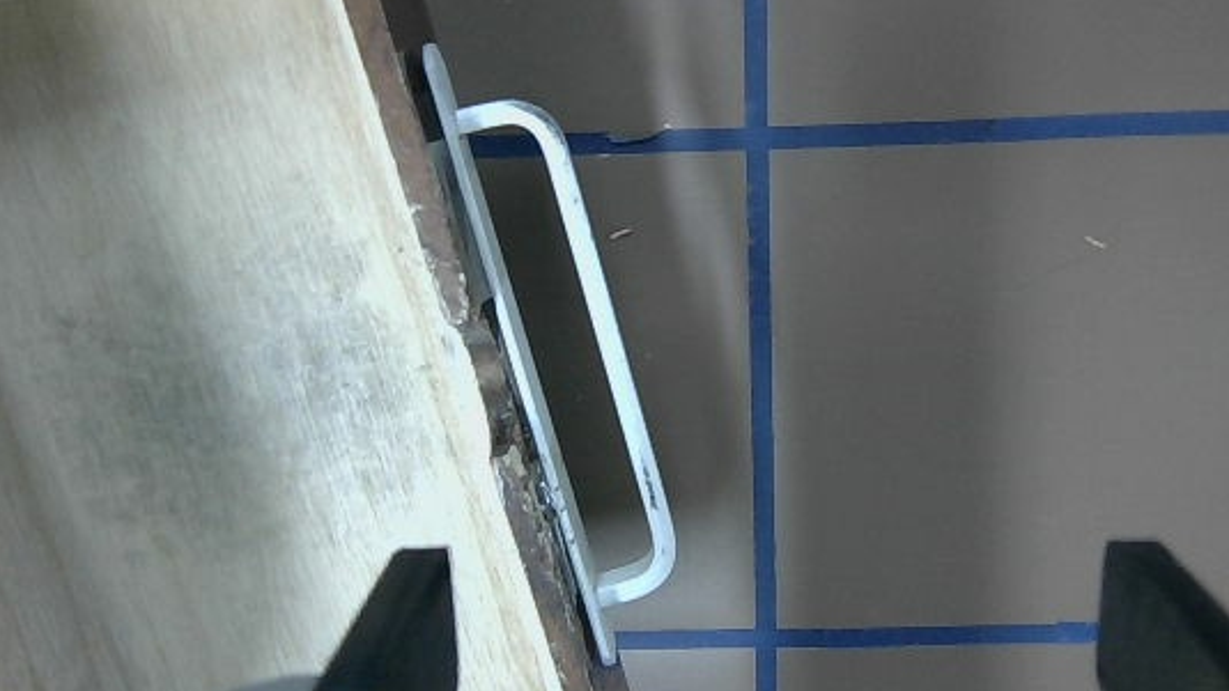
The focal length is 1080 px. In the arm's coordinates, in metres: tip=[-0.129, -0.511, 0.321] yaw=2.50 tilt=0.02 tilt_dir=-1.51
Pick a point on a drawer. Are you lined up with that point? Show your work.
Drawer: at (201, 334)
Where the gripper would land: (752, 259)
Error right in the image ≈ -0.188 m
Error up in the image ≈ -0.006 m
Image right, in the arm's axes = (cos(yaw), sin(yaw)) = (cos(2.50), sin(2.50)) = (-0.801, 0.598)
Image up, in the arm's axes = (-sin(yaw), cos(yaw)) = (-0.598, -0.801)
Move = error right × image right + error up × image up = -0.188 × (-0.801, 0.598) + (-0.006) × (-0.598, -0.801) = (0.154, -0.108) m
New position = tip + move = (-0.129, -0.511) + (0.154, -0.108) = (0.025, -0.619) m
Distance to move = √(0.154² + (-0.108)²) = 0.188 m
Lined up (within 0.02 m)? 0.188 ≥ 0.02, so no
